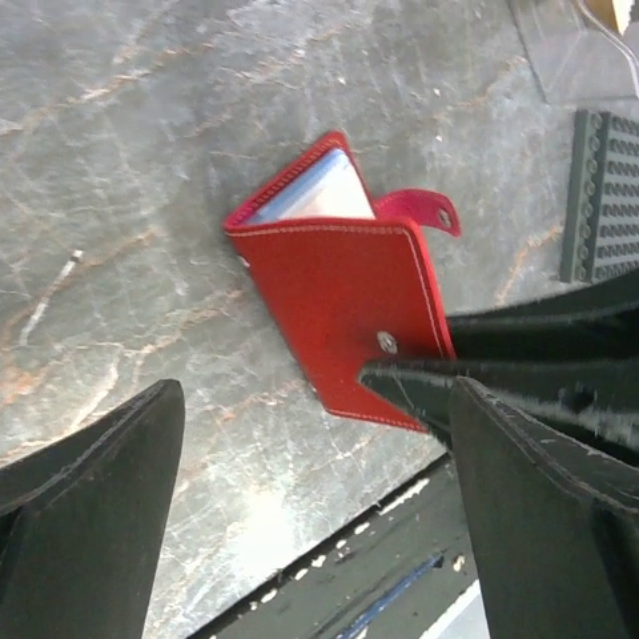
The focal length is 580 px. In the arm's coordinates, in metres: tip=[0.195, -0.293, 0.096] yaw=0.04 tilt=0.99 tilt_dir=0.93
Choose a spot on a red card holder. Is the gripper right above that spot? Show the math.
Red card holder: pixel (342, 272)
Where the gripper would land: (150, 342)
Gap right in the picture ≈ 0.047 m
Gap up in the picture ≈ 0.026 m
Picture right, in the arm's axes = (cos(yaw), sin(yaw)) = (cos(0.04), sin(0.04)) = (0.999, 0.040)
Picture up, in the arm's axes = (-sin(yaw), cos(yaw)) = (-0.040, 0.999)
Move = gap right × picture right + gap up × picture up = 0.047 × (0.999, 0.040) + 0.026 × (-0.040, 0.999) = (0.046, 0.028) m
Goal = tip + move = (0.195, -0.293) + (0.046, 0.028) = (0.241, -0.265) m
Distance to move = √(0.046² + 0.028²) = 0.054 m
Lined up (within 0.02 m)? 0.054 ≥ 0.02, so no
